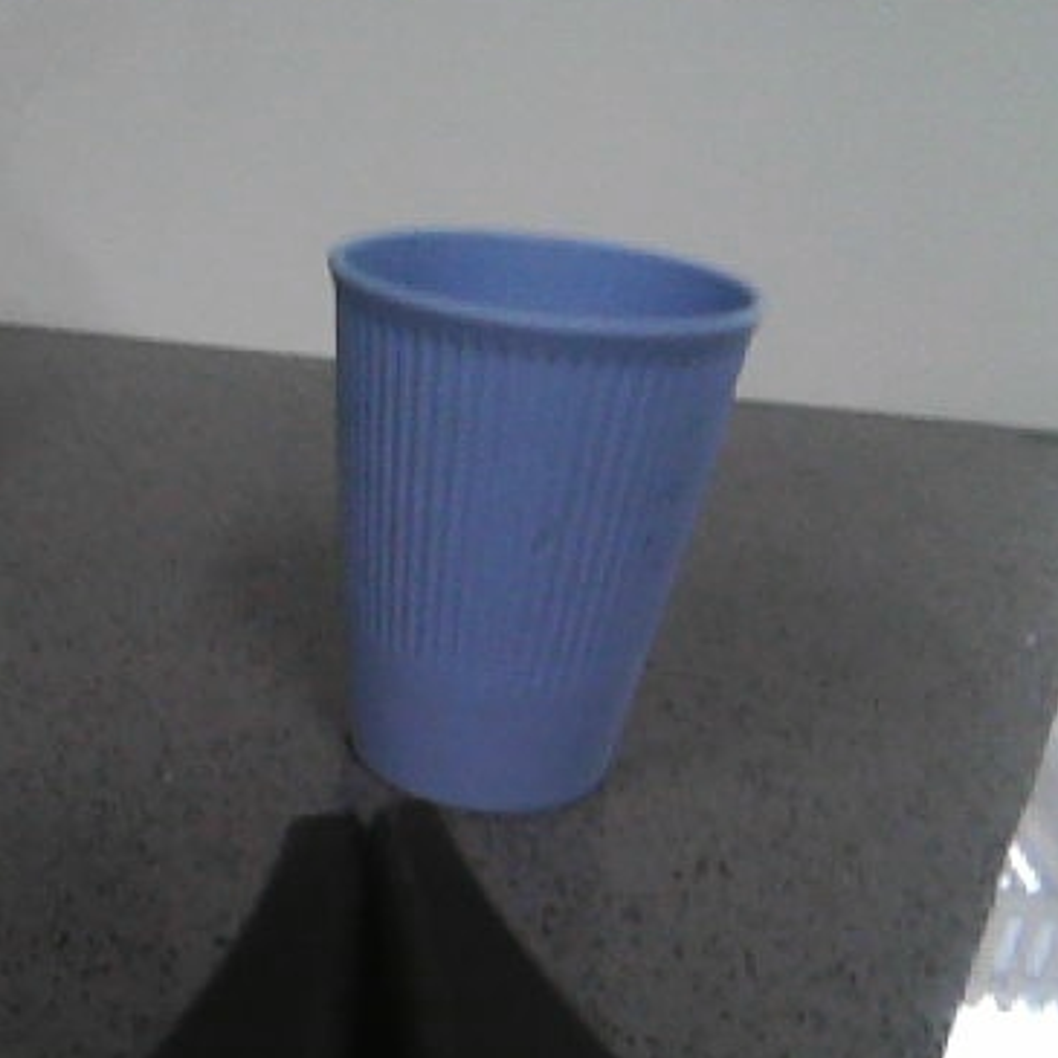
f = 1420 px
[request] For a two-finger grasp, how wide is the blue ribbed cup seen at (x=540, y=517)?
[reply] 6.5cm
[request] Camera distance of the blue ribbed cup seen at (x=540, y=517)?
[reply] 24.3cm
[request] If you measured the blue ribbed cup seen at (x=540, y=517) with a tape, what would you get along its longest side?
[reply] 11.8cm
